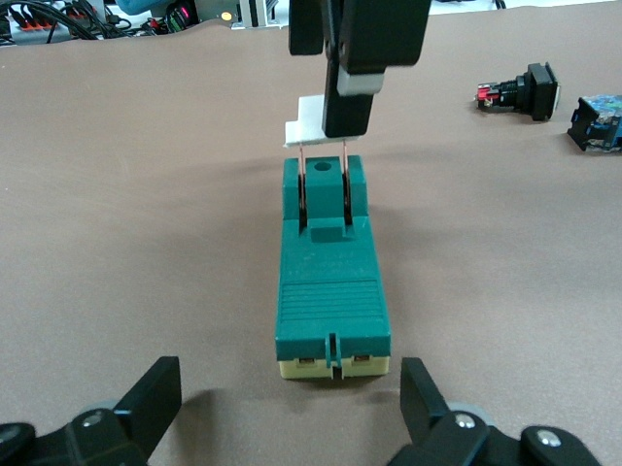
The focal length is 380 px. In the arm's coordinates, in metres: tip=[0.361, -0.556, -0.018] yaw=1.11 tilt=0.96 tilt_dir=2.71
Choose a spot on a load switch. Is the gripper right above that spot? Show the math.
Load switch: pixel (331, 282)
Where the gripper would land: (290, 379)
Gap right in the image: about 0.020 m
Gap up in the image: about 0.021 m
Image right, in the arm's axes = (cos(yaw), sin(yaw)) = (cos(1.11), sin(1.11)) = (0.445, 0.896)
Image up, in the arm's axes = (-sin(yaw), cos(yaw)) = (-0.896, 0.445)
Move = gap right * image right + gap up * image up = 0.020 * (0.445, 0.896) + 0.021 * (-0.896, 0.445) = (-0.010, 0.027) m
Target = tip + move = (0.361, -0.556) + (-0.010, 0.027) = (0.351, -0.529) m
Distance to move = sqrt((-0.010)^2 + 0.027^2) = 0.029 m
Lined up (within 0.02 m)? 0.029 >= 0.02, so no
